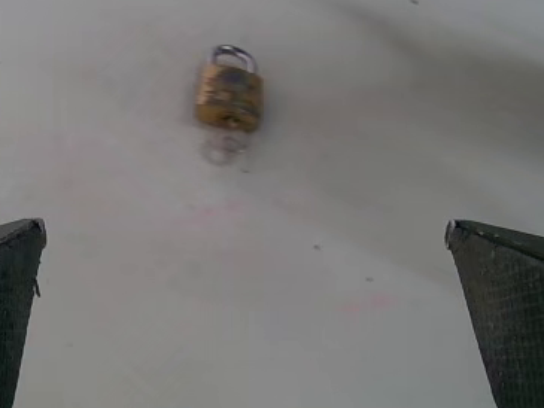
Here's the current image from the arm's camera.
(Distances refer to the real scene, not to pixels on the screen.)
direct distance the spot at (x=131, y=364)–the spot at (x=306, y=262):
0.065 m
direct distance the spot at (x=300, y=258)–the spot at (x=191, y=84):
0.080 m
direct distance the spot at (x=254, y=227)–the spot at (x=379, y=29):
0.136 m
